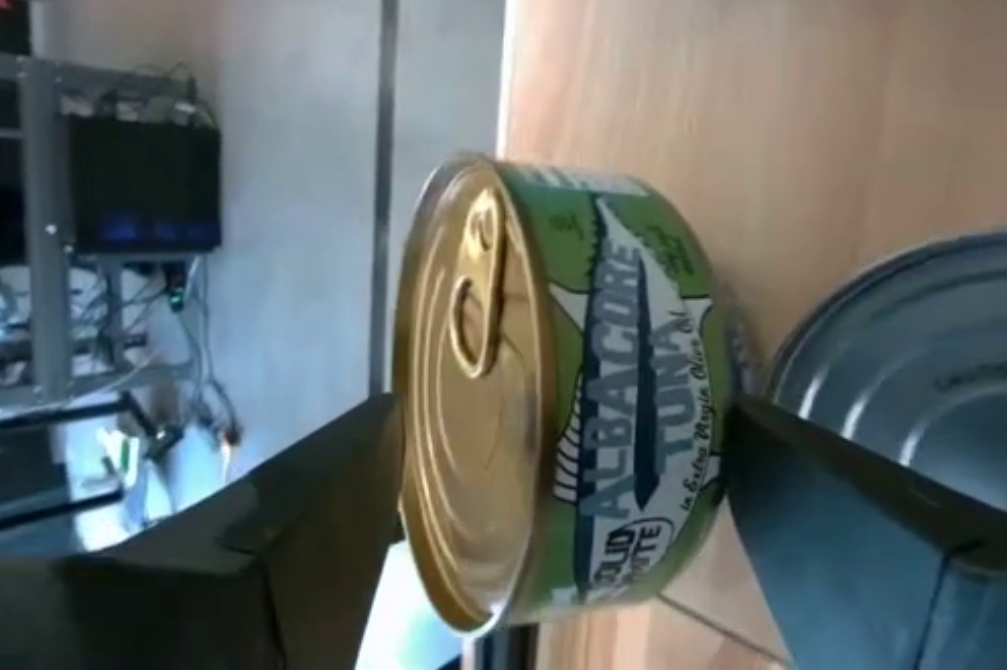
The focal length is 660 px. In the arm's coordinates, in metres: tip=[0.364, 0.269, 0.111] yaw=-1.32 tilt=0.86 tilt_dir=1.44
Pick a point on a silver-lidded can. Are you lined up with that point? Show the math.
Silver-lidded can: at (991, 407)
Where the gripper would land if lowered vertically: (568, 425)
Error right in the picture ≈ 0.051 m
Error up in the picture ≈ 0.005 m
Picture right, in the arm's axes = (cos(yaw), sin(yaw)) = (cos(-1.32), sin(-1.32)) = (0.248, -0.969)
Picture up, in the arm's axes = (-sin(yaw), cos(yaw)) = (0.969, 0.248)
Move = error right × picture right + error up × picture up = 0.051 × (0.248, -0.969) + 0.005 × (0.969, 0.248) = (0.017, -0.048) m
Goal = tip + move = (0.364, 0.269) + (0.017, -0.048) = (0.381, 0.221) m
Distance to move = √(0.017² + (-0.048)²) = 0.051 m
Lined up (within 0.02 m)? 0.051 ≥ 0.02, so no
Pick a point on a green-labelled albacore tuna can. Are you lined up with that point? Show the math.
Green-labelled albacore tuna can: at (555, 417)
Where the gripper would land if lowered vertically: (568, 425)
Error right in the picture ≈ 0.014 m
Error up in the picture ≈ 0.007 m
Picture right, in the arm's axes = (cos(yaw), sin(yaw)) = (cos(-1.32), sin(-1.32)) = (0.248, -0.969)
Picture up, in the arm's axes = (-sin(yaw), cos(yaw)) = (0.969, 0.248)
Move = error right × picture right + error up × picture up = 0.014 × (0.248, -0.969) + 0.007 × (0.969, 0.248) = (0.010, -0.012) m
Goal = tip + move = (0.364, 0.269) + (0.010, -0.012) = (0.374, 0.257) m
Distance to move = √(0.010² + (-0.012)²) = 0.016 m
Lined up (within 0.02 m)? 0.016 < 0.02, so yes
